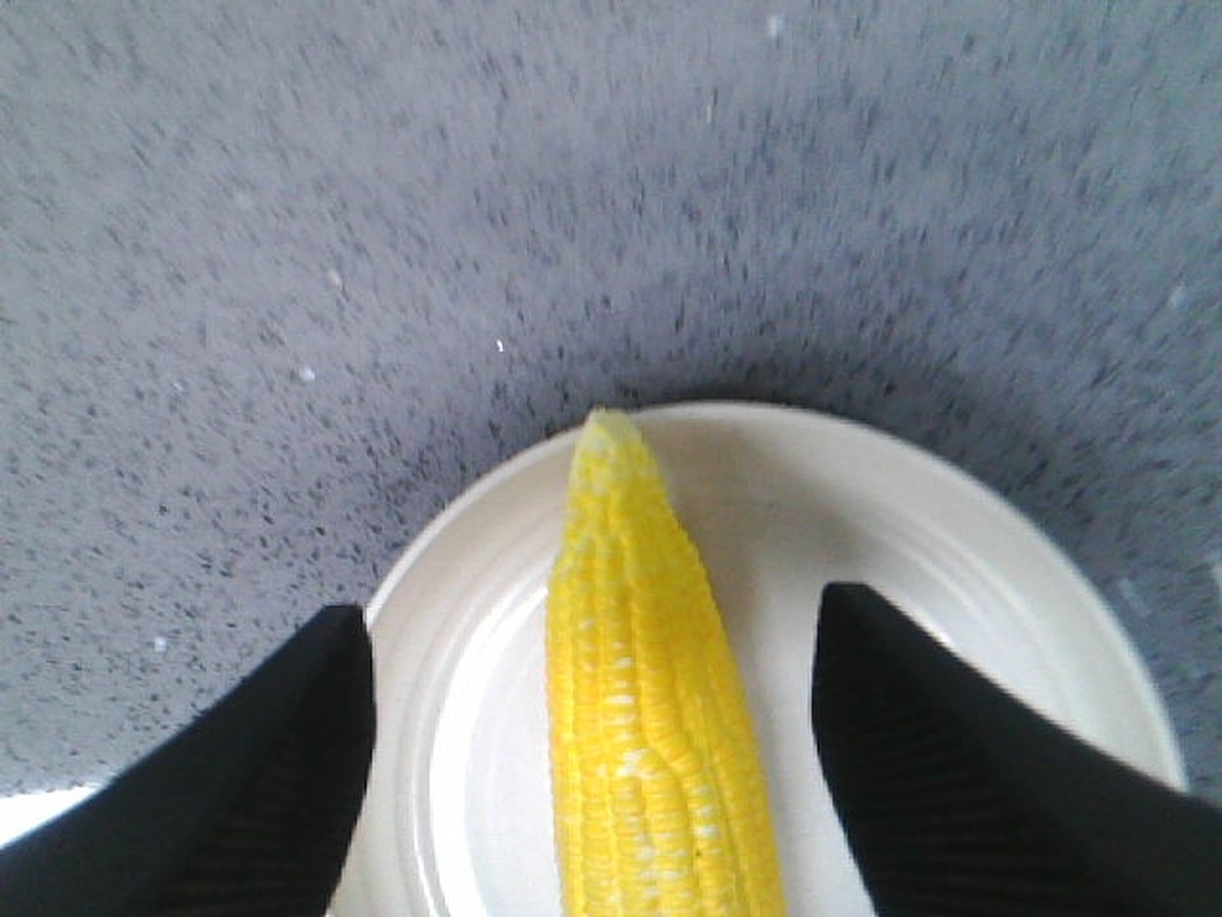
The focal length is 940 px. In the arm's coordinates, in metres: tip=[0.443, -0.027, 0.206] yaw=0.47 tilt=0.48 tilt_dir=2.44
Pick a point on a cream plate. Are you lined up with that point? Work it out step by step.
Cream plate: at (795, 501)
Where the gripper would land: (653, 585)
Error right in the picture ≈ 0.030 m
Error up in the picture ≈ 0.017 m
Picture right, in the arm's axes = (cos(yaw), sin(yaw)) = (cos(0.47), sin(0.47)) = (0.892, 0.453)
Picture up, in the arm's axes = (-sin(yaw), cos(yaw)) = (-0.453, 0.892)
Move = error right * picture right + error up * picture up = 0.030 * (0.892, 0.453) + 0.017 * (-0.453, 0.892) = (0.019, 0.029) m
Target = tip + move = (0.443, -0.027) + (0.019, 0.029) = (0.462, 0.002) m
Distance to move = sqrt(0.019^2 + 0.029^2) = 0.035 m
Lined up (within 0.02 m)? 0.035 >= 0.02, so no
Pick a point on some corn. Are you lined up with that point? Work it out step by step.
Corn: at (663, 822)
Where the gripper would land: (653, 585)
Error right in the picture ≈ 0.002 m
Error up in the picture ≈ -0.046 m
Picture right, in the arm's axes = (cos(yaw), sin(yaw)) = (cos(0.47), sin(0.47)) = (0.892, 0.453)
Picture up, in the arm's axes = (-sin(yaw), cos(yaw)) = (-0.453, 0.892)
Move = error right * picture right + error up * picture up = 0.002 * (0.892, 0.453) + (-0.046) * (-0.453, 0.892) = (0.023, -0.040) m
Target = tip + move = (0.443, -0.027) + (0.023, -0.040) = (0.466, -0.067) m
Distance to move = sqrt(0.023^2 + (-0.040)^2) = 0.046 m
Lined up (within 0.02 m)? 0.046 >= 0.02, so no
